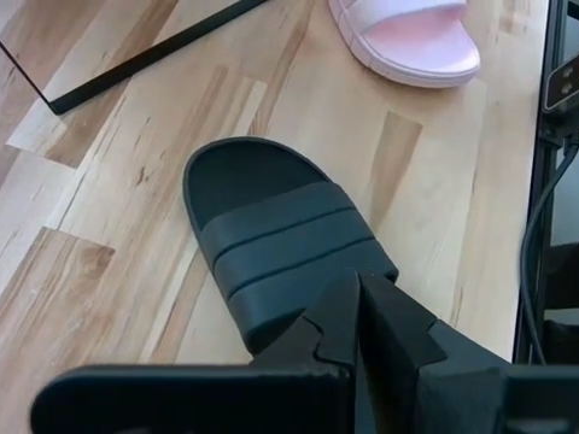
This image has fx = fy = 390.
how far the surface at (7, 404) from the surface at (197, 277)
A: 11.2 cm B: 21.9 cm C: 43.1 cm
A
In terms of distance from the camera, does the surface at (491, 288) exceed the surface at (426, 353)?
A: No B: Yes
B
Find the distance between the surface at (4, 351) and the camera.
A: 15.3 cm B: 22.2 cm C: 32.2 cm D: 46.7 cm
B
I need to know which is nearer the camera, the surface at (466, 239) or the surface at (7, 404).
A: the surface at (466, 239) B: the surface at (7, 404)
B
What's the spatial distance between the surface at (426, 353) and the surface at (4, 351)?
A: 6.9 cm B: 13.0 cm C: 24.3 cm D: 3.7 cm
C
depth from camera for the surface at (512, 350)
A: 25.8 cm B: 37.6 cm C: 17.7 cm D: 54.8 cm
A
Distance of the surface at (197, 277) from the lens?
A: 36.5 cm B: 24.7 cm
B
